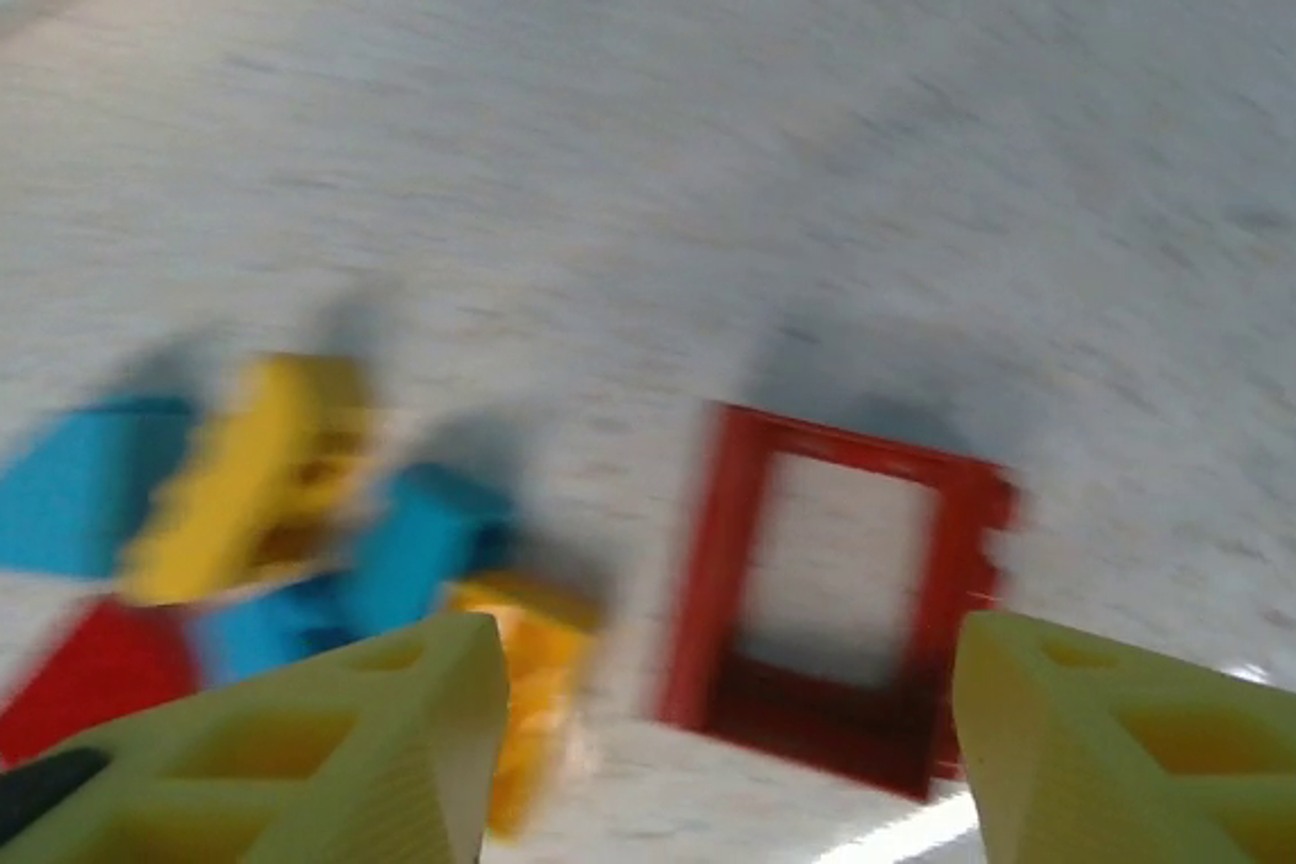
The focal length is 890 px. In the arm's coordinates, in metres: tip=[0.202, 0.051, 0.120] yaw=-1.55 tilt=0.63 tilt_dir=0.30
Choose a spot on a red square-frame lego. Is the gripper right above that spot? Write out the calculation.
Red square-frame lego: at (885, 737)
Going straight down, the gripper lands at: (822, 549)
Gap right in the picture ≈ 0.013 m
Gap up in the picture ≈ -0.037 m
Picture right, in the arm's axes = (cos(yaw), sin(yaw)) = (cos(-1.55), sin(-1.55)) = (0.021, -1.000)
Picture up, in the arm's axes = (-sin(yaw), cos(yaw)) = (1.000, 0.021)
Move = gap right × picture right + gap up × picture up = 0.013 × (0.021, -1.000) + (-0.037) × (1.000, 0.021) = (-0.037, -0.014) m
Target = tip + move = (0.202, 0.051) + (-0.037, -0.014) = (0.165, 0.037) m
Distance to move = √((-0.037)² + (-0.014)²) = 0.040 m
Lined up (within 0.02 m)? 0.040 ≥ 0.02, so no
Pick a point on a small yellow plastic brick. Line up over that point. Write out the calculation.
Small yellow plastic brick: at (248, 510)
Going straight down, the gripper lands at: (822, 549)
Gap right in the picture ≈ -0.123 m
Gap up in the picture ≈ 0.010 m
Picture right, in the arm's axes = (cos(yaw), sin(yaw)) = (cos(-1.55), sin(-1.55)) = (0.021, -1.000)
Picture up, in the arm's axes = (-sin(yaw), cos(yaw)) = (1.000, 0.021)
Move = gap right × picture right + gap up × picture up = -0.123 × (0.021, -1.000) + 0.010 × (1.000, 0.021) = (0.007, 0.123) m
Target = tip + move = (0.202, 0.051) + (0.007, 0.123) = (0.209, 0.174) m
Distance to move = √(0.007² + 0.123²) = 0.123 m
Already lined up (within 0.02 m)? 0.123 ≥ 0.02, so no
